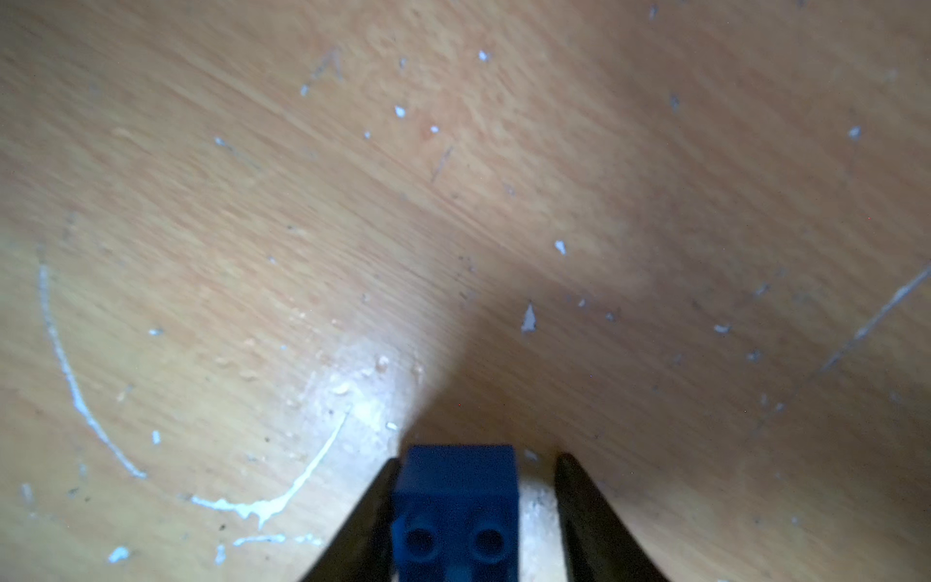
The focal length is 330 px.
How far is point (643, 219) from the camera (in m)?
0.09
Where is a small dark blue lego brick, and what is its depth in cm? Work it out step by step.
Position in the image: (454, 526)
Opposite edges: (393, 513), (518, 513)
Apparent size = 518 - 393 = 125 px
Actual size ≈ 2.7 cm
Depth = focal length · actual size / apparent size = 330 · 2.7 / 125 = 7.1 cm
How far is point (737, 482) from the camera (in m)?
0.09
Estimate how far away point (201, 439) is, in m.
0.10
